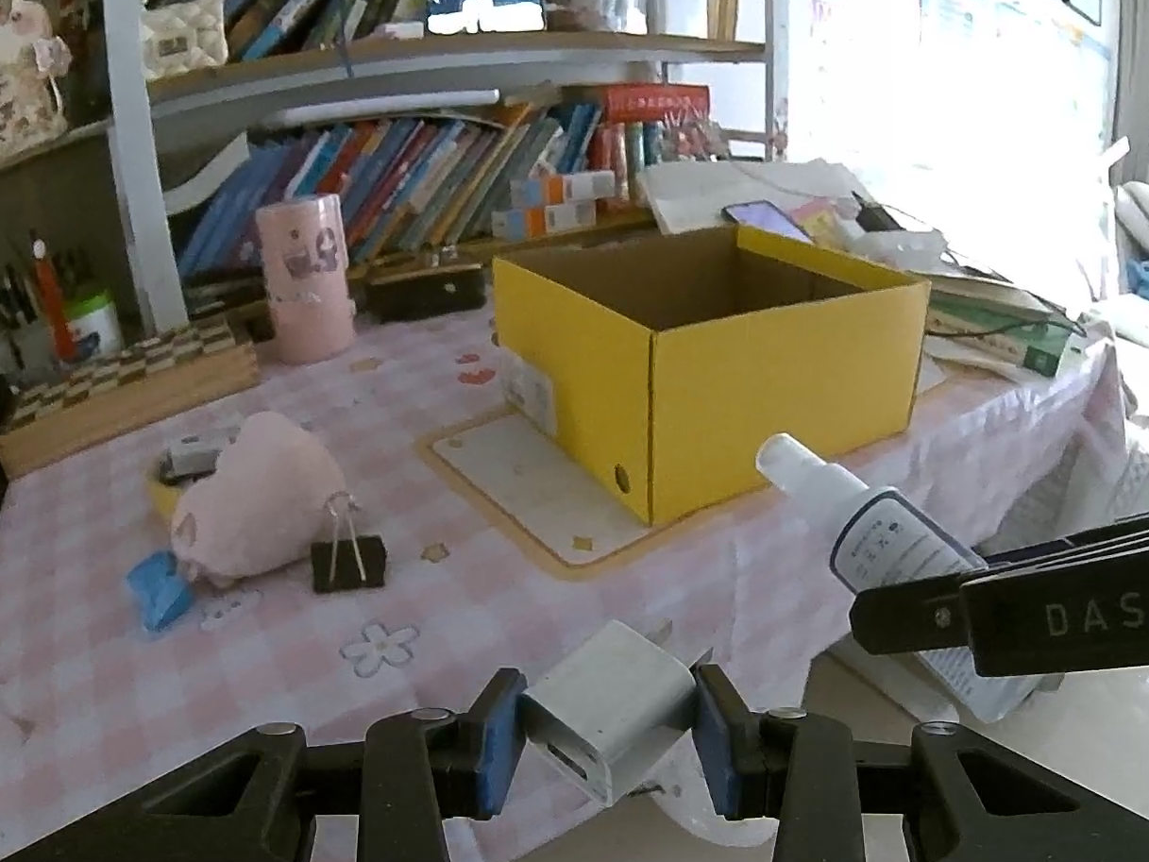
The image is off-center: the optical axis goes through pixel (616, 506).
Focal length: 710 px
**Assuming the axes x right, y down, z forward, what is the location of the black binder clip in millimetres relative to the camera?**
(-150, 27, 376)

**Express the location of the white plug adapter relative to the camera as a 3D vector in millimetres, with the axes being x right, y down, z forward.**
(-2, 38, 135)

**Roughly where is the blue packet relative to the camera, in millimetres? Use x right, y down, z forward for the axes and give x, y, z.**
(-263, 44, 343)

